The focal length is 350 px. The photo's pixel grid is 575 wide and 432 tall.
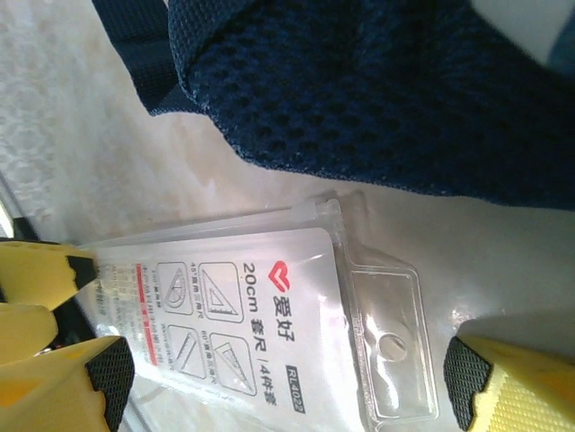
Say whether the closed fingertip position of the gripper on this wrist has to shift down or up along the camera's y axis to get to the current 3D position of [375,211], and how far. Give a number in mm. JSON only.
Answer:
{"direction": "up", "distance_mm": 38}

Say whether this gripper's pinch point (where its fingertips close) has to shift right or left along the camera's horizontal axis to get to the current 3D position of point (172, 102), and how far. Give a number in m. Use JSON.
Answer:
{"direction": "left", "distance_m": 0.034}

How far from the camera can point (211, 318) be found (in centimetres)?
15.6

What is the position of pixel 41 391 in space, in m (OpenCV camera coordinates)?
(-0.045, 0.031, 0.064)

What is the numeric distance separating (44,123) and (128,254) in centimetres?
14.3

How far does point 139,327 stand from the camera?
201mm

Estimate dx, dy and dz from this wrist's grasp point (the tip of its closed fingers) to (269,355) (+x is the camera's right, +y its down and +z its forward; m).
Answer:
(-0.007, 0.016, 0.040)

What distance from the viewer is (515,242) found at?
79 millimetres

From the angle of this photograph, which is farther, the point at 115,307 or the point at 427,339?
the point at 115,307

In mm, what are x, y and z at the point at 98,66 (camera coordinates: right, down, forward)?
(-104, -84, 191)

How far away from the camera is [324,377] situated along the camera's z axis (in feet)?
0.384

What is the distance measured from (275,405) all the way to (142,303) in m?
0.098

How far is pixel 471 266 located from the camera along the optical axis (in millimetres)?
85

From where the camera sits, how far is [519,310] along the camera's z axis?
0.263 feet

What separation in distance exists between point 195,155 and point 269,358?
0.285 ft

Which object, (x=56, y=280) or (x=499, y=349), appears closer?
(x=499, y=349)

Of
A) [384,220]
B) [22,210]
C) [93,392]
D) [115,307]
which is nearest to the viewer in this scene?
[93,392]

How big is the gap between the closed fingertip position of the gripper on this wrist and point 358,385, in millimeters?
32

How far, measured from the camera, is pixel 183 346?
17.7cm

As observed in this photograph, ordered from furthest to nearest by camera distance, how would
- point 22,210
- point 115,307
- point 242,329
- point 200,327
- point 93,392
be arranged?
point 22,210 → point 115,307 → point 200,327 → point 242,329 → point 93,392

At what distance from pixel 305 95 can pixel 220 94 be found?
16 millimetres

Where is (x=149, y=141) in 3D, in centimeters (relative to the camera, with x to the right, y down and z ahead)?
(-6.7, -3.8, 17.0)

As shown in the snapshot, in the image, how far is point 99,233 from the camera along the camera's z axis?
22.9cm

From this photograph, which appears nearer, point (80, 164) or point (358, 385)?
point (358, 385)

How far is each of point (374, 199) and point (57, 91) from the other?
0.777ft

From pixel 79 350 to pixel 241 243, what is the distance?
0.066 metres

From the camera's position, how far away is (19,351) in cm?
13.6
